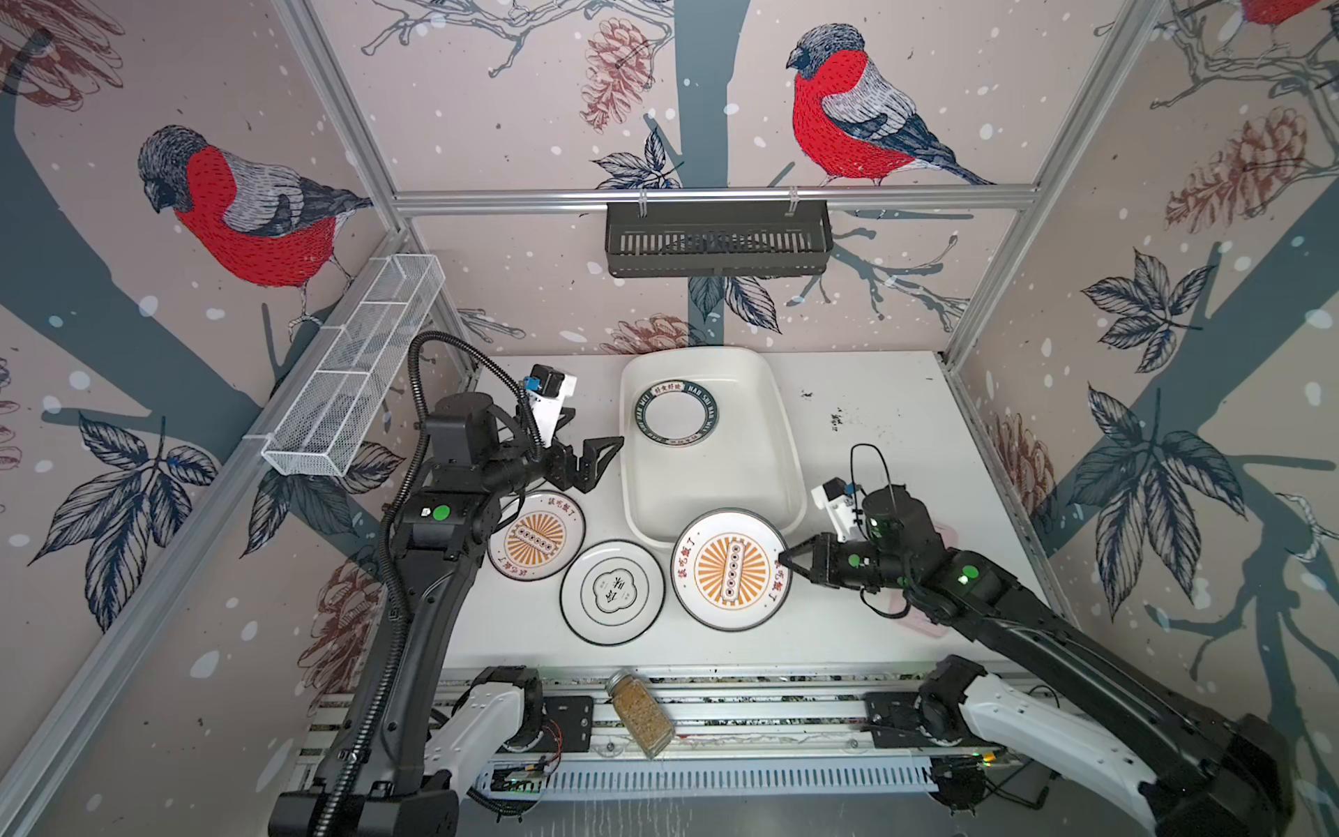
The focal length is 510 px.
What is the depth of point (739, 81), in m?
0.830
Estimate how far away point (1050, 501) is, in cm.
94.0
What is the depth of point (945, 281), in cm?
110.0
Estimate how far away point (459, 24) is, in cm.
75.7
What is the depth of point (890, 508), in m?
0.594
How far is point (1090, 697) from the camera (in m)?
0.461
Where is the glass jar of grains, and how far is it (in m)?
(651, 729), 0.701 m
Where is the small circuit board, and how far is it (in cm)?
(506, 780), 71.9 cm
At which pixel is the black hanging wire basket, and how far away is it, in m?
(793, 236), 0.961 m
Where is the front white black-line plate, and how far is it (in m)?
(613, 592), 0.871 m
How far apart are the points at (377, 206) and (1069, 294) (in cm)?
123.9
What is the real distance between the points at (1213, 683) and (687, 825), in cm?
70.5
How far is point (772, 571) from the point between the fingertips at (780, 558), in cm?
2.2
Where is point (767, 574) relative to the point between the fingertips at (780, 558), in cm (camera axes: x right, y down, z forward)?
-1.9, 2.2, -0.6
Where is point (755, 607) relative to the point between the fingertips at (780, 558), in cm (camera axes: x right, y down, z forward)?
-4.0, 6.2, -2.5
